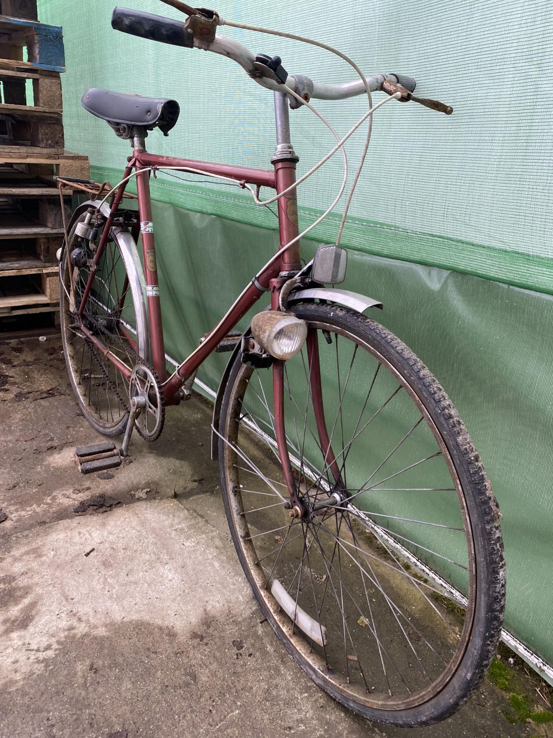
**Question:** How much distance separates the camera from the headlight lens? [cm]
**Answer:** 99.9 centimeters.

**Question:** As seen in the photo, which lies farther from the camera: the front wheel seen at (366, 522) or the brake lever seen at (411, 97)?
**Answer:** The front wheel.

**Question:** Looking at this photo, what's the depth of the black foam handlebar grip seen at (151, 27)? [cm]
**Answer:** 86.8 centimeters.

